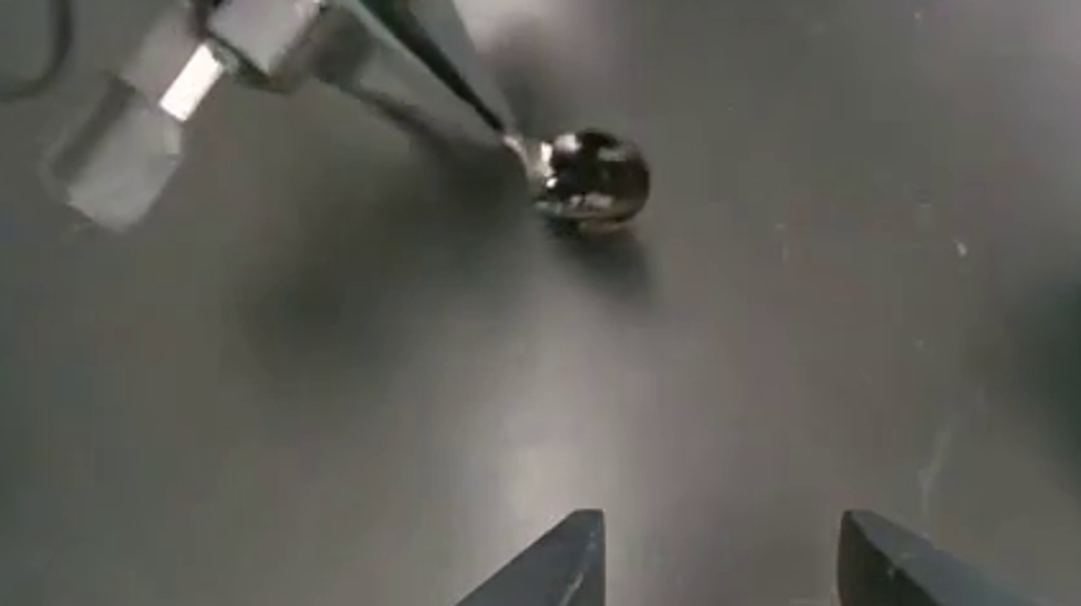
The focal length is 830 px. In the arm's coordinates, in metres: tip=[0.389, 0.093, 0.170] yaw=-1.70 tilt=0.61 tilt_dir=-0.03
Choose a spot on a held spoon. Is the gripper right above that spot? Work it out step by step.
Held spoon: pixel (594, 177)
Going straight down, the gripper lands at: (732, 591)
Offset right in the picture ≈ -0.044 m
Offset up in the picture ≈ 0.134 m
Picture right, in the arm's axes = (cos(yaw), sin(yaw)) = (cos(-1.70), sin(-1.70)) = (-0.129, -0.992)
Picture up, in the arm's axes = (-sin(yaw), cos(yaw)) = (0.992, -0.129)
Move = offset right * picture right + offset up * picture up = -0.044 * (-0.129, -0.992) + 0.134 * (0.992, -0.129) = (0.139, 0.026) m
New position = tip + move = (0.389, 0.093) + (0.139, 0.026) = (0.528, 0.119) m
Length of the move = sqrt(0.139^2 + 0.026^2) = 0.141 m
Lined up (within 0.02 m)? 0.141 >= 0.02, so no
